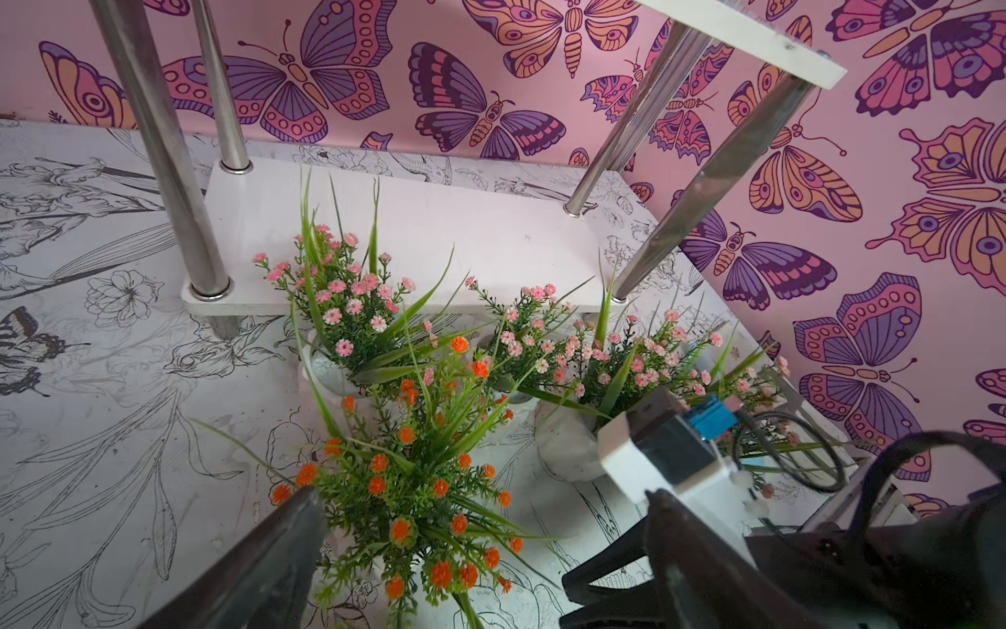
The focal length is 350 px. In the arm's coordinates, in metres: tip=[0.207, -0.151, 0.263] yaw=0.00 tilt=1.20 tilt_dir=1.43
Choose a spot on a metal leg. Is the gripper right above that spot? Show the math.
Metal leg: pixel (165, 134)
Going straight down, the gripper lands at: (406, 566)
Offset right in the image ≈ -0.173 m
Offset up in the image ≈ 0.174 m
Image right, in the arm's axes = (cos(yaw), sin(yaw)) = (cos(0.00), sin(0.00)) = (1.000, 0.000)
Image up, in the arm's axes = (-sin(yaw), cos(yaw)) = (0.000, 1.000)
Move = offset right × image right + offset up × image up = -0.173 × (1.000, 0.000) + 0.174 × (0.000, 1.000) = (-0.173, 0.174) m
New position = tip + move = (0.207, -0.151) + (-0.173, 0.174) = (0.034, 0.023) m
Length of the move = √((-0.173)² + 0.174²) = 0.245 m
Lined up (within 0.02 m)? 0.245 ≥ 0.02, so no
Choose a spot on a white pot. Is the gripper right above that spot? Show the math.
White pot: pixel (564, 433)
Going straight down, the gripper lands at: (406, 566)
Offset right in the image ≈ 0.152 m
Offset up in the image ≈ 0.115 m
Image right, in the arm's axes = (cos(yaw), sin(yaw)) = (cos(0.00), sin(0.00)) = (1.000, 0.000)
Image up, in the arm's axes = (-sin(yaw), cos(yaw)) = (0.000, 1.000)
Move = offset right × image right + offset up × image up = 0.152 × (1.000, 0.000) + 0.115 × (0.000, 1.000) = (0.152, 0.115) m
New position = tip + move = (0.207, -0.151) + (0.152, 0.115) = (0.359, -0.036) m
Length of the move = √(0.152² + 0.115²) = 0.191 m
Lined up (within 0.02 m)? 0.191 ≥ 0.02, so no
